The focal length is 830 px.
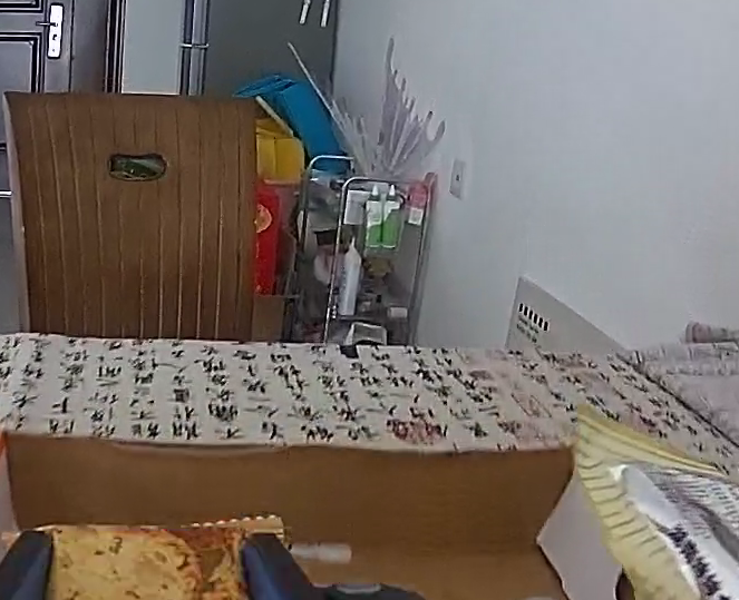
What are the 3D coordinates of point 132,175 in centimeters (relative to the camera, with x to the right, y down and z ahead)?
(-34.2, -18.6, 117.8)

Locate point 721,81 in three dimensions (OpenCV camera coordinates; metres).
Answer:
(0.551, -0.326, 1.162)

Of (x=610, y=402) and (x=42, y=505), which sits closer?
(x=42, y=505)

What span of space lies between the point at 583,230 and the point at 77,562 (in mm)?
1506

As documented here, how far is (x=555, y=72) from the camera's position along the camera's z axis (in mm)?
1627

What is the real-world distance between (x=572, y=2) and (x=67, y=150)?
3.339 ft

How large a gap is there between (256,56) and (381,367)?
8.227 feet

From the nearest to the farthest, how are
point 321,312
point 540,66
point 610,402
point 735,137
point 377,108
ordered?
point 610,402 < point 735,137 < point 540,66 < point 321,312 < point 377,108

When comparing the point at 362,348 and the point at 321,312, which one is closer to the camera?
the point at 362,348

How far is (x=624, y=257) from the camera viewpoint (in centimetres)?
141.8

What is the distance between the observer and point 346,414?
621mm

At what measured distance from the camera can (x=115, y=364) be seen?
2.111 feet

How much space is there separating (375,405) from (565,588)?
0.247 metres

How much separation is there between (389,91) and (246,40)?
0.733m

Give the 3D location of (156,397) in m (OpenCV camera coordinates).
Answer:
(-0.157, 0.073, 0.601)

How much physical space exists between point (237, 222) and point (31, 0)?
12.049 ft

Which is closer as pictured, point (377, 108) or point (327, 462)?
point (327, 462)

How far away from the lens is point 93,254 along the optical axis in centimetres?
115.7

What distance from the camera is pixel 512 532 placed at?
0.469 metres

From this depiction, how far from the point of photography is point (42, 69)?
430.3 cm

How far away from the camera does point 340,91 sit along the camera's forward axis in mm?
3017

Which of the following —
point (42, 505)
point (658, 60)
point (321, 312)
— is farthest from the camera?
point (321, 312)

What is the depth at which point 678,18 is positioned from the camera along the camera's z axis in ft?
4.103
